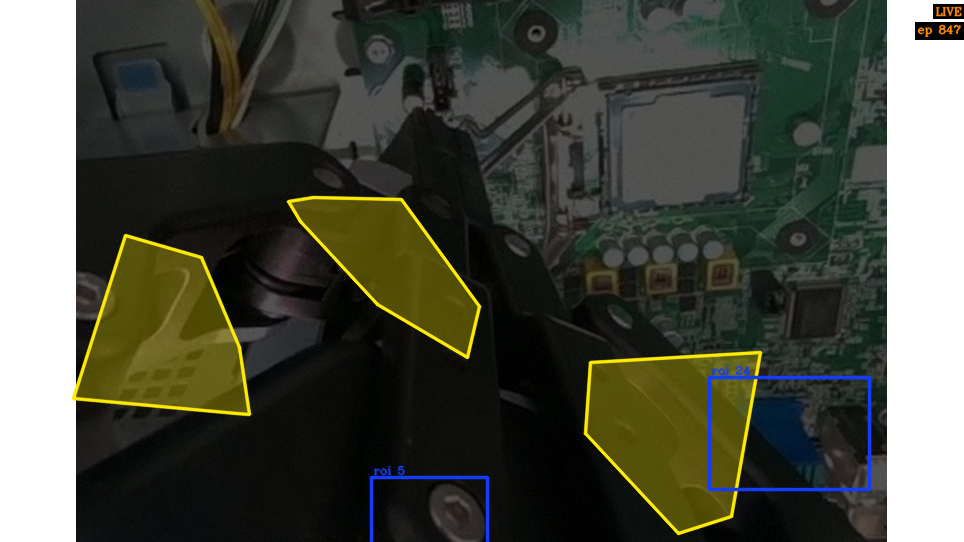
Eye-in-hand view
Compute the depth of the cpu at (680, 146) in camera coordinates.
20.6 centimetres.
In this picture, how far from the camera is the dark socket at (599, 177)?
21.7 centimetres.
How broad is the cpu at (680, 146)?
3.9 centimetres.
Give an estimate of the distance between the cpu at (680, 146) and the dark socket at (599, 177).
2.4 centimetres.
